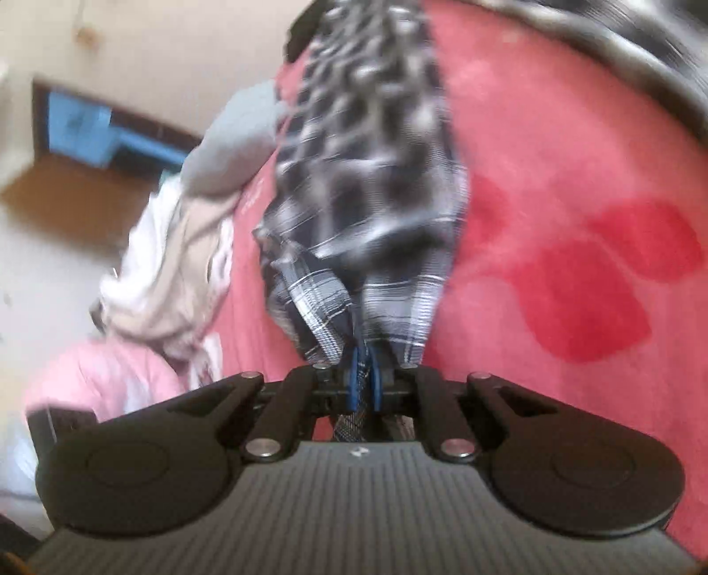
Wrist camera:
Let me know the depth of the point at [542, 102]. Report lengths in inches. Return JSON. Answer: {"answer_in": 4.5}
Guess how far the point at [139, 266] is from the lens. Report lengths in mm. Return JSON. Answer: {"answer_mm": 463}
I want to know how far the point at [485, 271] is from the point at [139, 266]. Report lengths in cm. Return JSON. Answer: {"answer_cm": 54.2}
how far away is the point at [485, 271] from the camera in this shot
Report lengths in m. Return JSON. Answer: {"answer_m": 0.121}
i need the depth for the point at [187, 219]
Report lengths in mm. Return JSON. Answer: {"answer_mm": 456}
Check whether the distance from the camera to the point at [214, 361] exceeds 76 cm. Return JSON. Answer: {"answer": false}
